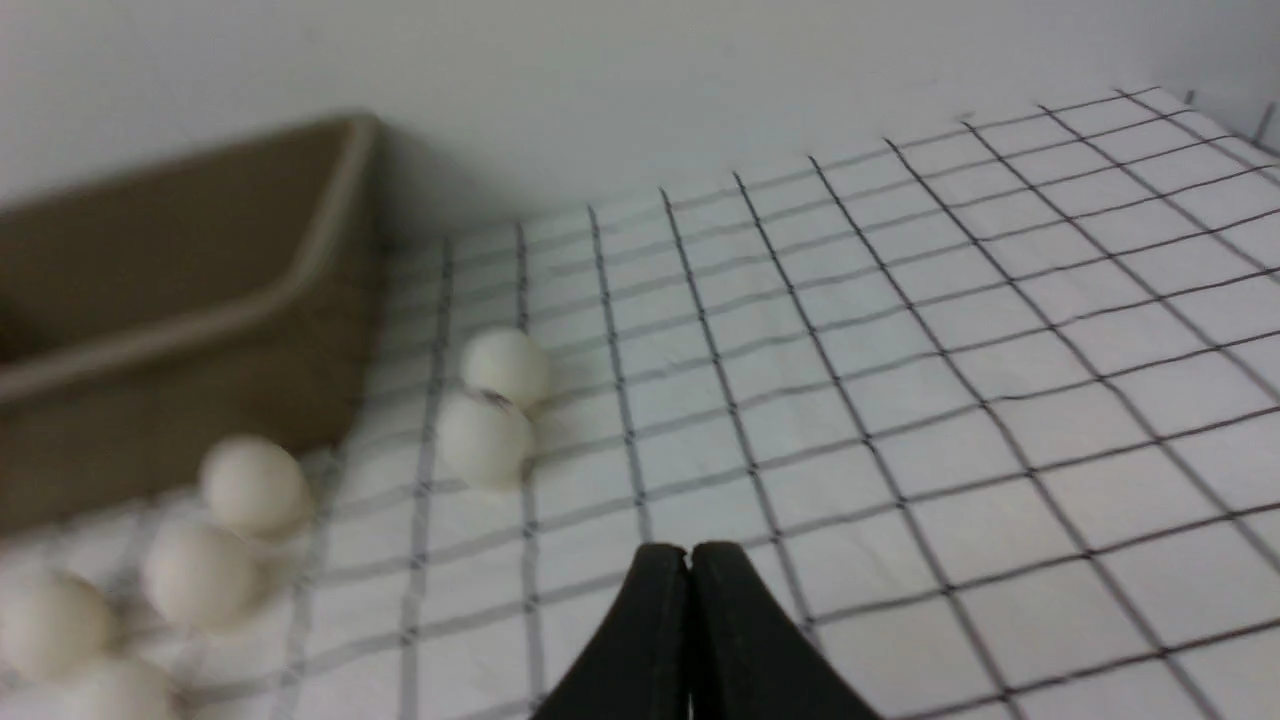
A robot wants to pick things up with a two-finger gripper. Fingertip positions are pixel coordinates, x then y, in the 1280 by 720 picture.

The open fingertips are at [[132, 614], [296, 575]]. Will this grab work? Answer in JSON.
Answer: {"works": true}

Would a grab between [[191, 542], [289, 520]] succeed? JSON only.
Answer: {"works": false, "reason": "slips"}

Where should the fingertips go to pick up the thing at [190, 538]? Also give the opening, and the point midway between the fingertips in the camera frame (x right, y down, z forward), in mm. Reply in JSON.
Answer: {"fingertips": [[132, 611], [298, 573]], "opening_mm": 73, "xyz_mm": [-182, 89, 374]}

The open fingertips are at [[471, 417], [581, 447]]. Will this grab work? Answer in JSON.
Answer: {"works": false, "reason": "slips"}

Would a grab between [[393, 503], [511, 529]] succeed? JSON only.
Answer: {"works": false, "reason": "misses"}

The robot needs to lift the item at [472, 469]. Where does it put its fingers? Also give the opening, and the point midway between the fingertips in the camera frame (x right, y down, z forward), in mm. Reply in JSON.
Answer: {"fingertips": [[429, 490], [556, 432]], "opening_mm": 60, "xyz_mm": [-73, 37, 398]}

